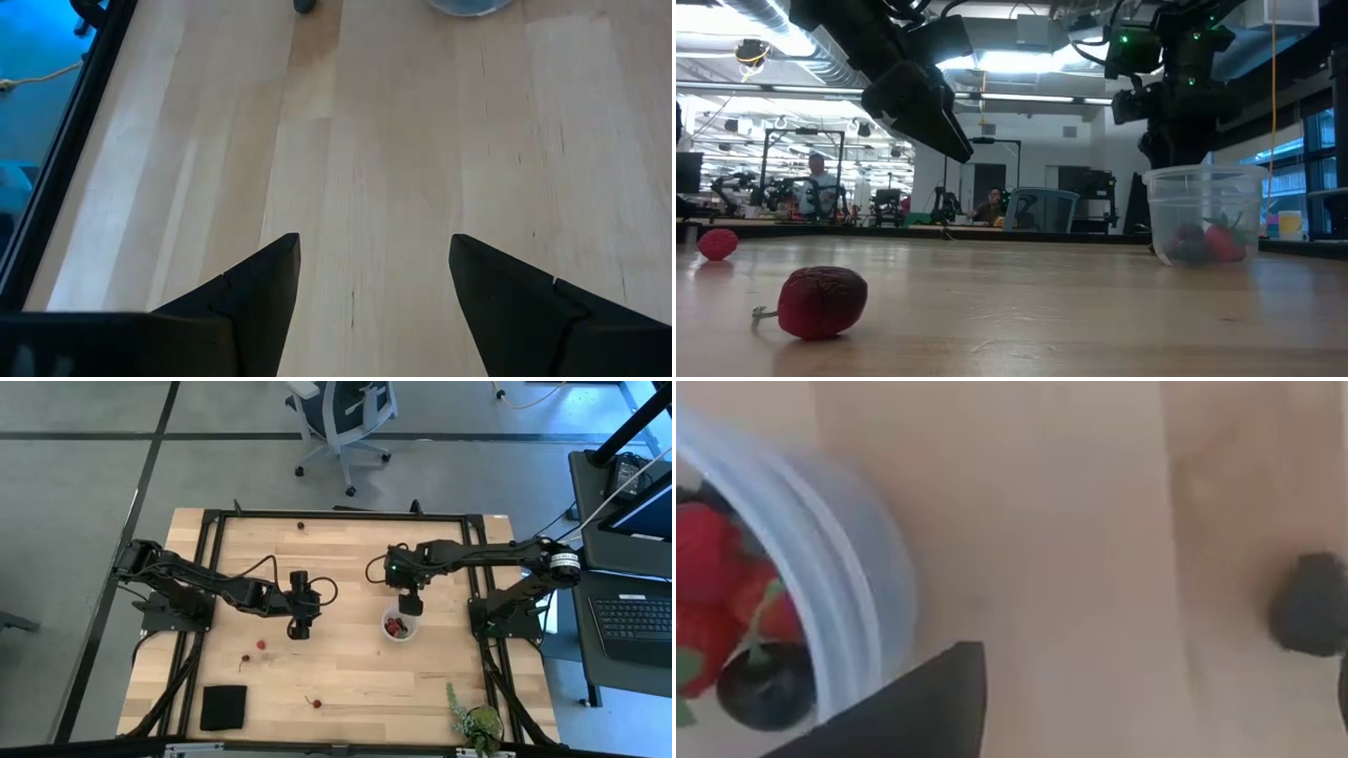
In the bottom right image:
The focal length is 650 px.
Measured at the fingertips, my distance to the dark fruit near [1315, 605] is eight centimetres.
